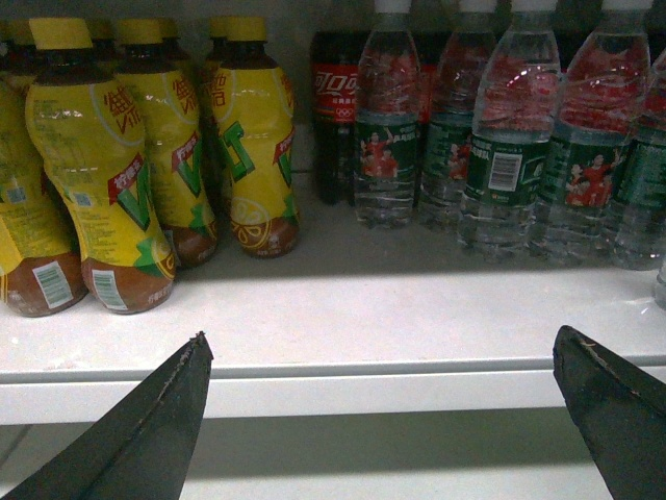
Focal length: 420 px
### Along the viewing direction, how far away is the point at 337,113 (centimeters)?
45.0 centimeters

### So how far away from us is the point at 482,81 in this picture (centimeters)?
34.7 centimeters

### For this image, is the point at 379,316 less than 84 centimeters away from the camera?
yes

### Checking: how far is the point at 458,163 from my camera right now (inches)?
16.3 inches

